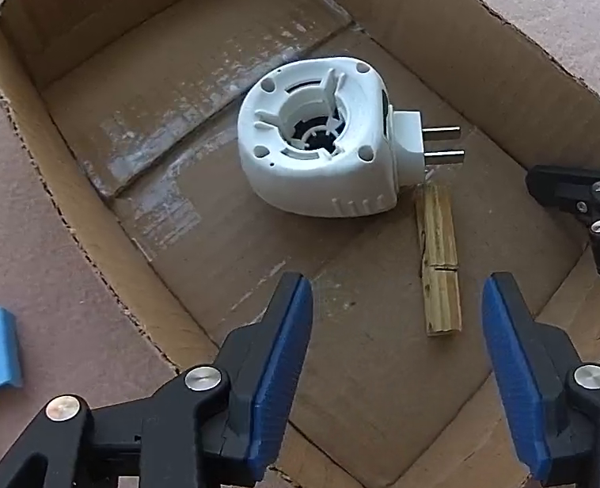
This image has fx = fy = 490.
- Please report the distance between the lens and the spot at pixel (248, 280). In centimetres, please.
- It's about 19.3 cm away.
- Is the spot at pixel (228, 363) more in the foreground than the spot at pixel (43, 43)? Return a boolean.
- True
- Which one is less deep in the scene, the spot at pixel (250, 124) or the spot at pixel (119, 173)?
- The closer one is the spot at pixel (250, 124).
